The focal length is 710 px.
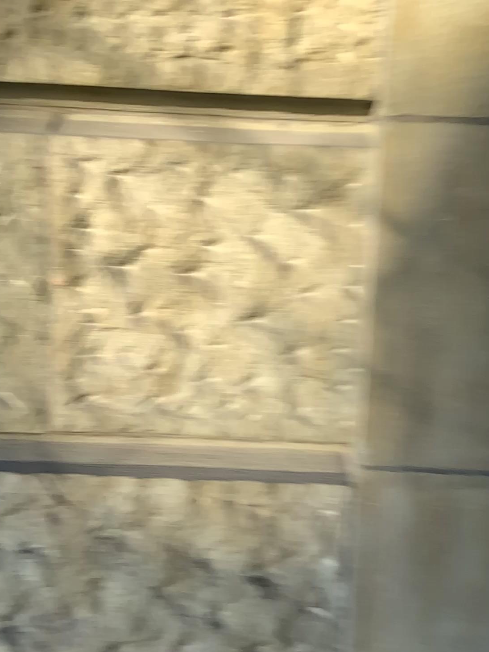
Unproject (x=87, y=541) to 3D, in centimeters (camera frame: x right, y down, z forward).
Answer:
(-25, 34, 114)

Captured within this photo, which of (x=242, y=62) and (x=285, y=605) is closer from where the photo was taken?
(x=242, y=62)

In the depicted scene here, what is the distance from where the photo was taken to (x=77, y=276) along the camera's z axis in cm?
105

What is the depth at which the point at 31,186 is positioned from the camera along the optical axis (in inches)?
40.1

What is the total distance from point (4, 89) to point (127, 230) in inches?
11.3

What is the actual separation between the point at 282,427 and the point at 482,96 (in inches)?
21.9

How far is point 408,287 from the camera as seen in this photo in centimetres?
101

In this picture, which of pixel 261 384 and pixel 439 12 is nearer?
pixel 439 12

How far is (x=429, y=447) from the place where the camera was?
1.05 m

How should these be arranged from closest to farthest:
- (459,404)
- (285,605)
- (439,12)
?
(439,12) → (459,404) → (285,605)

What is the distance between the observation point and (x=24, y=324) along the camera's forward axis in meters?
1.06

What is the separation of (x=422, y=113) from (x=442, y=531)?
62 cm

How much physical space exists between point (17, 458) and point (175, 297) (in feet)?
1.21

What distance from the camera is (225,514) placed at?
1.11 m

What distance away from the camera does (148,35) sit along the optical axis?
0.98 m

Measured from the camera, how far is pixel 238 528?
44.1 inches

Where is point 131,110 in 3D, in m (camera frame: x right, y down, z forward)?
(-0.17, -0.32, 1.05)

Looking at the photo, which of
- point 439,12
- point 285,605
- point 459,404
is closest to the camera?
point 439,12

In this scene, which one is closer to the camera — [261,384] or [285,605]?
[261,384]

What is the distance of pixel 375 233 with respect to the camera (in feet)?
3.32

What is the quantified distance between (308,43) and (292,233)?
27cm

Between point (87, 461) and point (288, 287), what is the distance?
42 centimetres

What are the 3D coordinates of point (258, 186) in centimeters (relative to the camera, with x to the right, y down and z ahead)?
(2, -20, 102)
